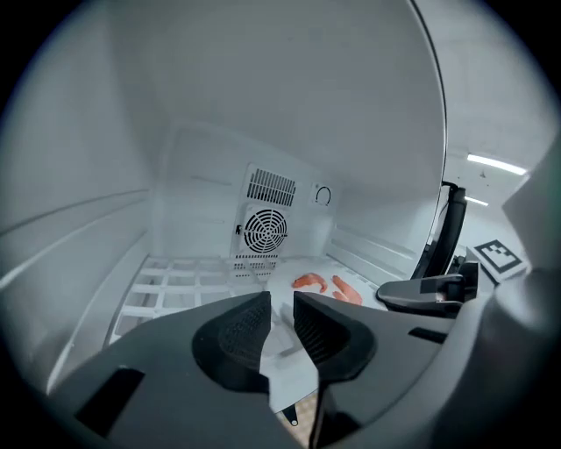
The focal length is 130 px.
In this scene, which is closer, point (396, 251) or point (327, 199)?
point (396, 251)

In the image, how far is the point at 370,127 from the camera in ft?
0.269

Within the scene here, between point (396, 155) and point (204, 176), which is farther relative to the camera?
point (204, 176)

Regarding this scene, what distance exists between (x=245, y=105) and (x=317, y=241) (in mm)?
295

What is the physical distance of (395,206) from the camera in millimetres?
199

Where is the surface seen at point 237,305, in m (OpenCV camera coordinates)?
(-0.027, 0.049, 0.072)

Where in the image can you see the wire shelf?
[183, 285]

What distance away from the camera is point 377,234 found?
228mm

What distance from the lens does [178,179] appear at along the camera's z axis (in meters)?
0.147

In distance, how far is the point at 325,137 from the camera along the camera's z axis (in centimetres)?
11.9

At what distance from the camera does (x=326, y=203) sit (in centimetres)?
29.7

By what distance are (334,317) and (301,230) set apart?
0.226m

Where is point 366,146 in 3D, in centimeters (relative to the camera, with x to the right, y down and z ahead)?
(8.7, -8.2, 11.0)

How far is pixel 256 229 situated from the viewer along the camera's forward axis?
218mm

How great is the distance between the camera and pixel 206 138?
14.7 centimetres

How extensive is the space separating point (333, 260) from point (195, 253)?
287 mm

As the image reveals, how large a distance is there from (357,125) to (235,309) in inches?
6.34

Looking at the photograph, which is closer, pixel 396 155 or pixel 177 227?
pixel 396 155
